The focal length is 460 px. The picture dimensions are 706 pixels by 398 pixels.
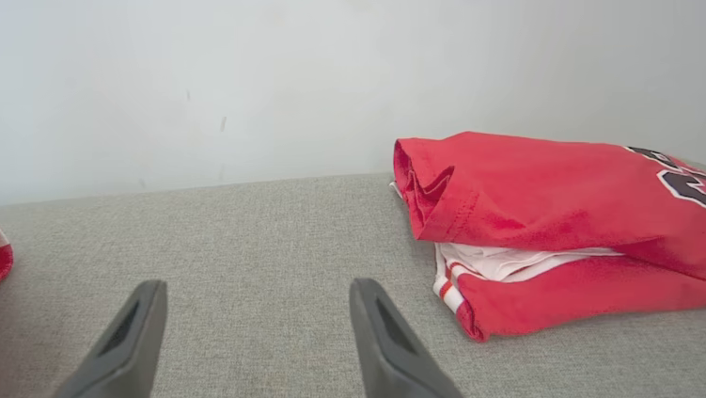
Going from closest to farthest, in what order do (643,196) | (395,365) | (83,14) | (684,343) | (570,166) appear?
(395,365) → (684,343) → (643,196) → (570,166) → (83,14)

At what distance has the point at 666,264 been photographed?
259 mm

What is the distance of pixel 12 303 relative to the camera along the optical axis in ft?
0.819

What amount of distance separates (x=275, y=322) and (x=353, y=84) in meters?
0.319

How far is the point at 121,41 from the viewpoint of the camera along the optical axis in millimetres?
446

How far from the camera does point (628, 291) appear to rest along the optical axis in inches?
9.72

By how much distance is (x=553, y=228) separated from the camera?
0.828 ft

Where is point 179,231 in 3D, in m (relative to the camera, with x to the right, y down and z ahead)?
(-0.126, 0.024, 0.318)

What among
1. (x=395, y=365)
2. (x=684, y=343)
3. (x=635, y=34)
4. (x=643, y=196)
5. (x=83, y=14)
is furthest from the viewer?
(x=635, y=34)

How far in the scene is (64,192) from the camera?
52.5 centimetres

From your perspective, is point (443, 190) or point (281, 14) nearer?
point (443, 190)

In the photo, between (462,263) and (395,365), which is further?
(462,263)

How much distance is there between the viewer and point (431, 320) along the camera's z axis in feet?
0.792

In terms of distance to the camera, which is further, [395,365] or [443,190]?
[443,190]

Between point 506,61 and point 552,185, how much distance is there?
0.800 feet

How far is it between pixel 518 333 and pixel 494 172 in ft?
0.385

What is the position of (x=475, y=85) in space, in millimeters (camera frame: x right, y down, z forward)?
(122, -115, 511)

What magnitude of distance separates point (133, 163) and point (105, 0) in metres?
0.177

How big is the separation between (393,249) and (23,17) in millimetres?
430

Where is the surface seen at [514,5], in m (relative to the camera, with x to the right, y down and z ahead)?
(0.147, -0.179, 0.473)

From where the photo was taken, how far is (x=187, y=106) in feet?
1.601

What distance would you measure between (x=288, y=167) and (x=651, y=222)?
365mm

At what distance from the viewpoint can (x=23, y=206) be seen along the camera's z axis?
37.6 centimetres
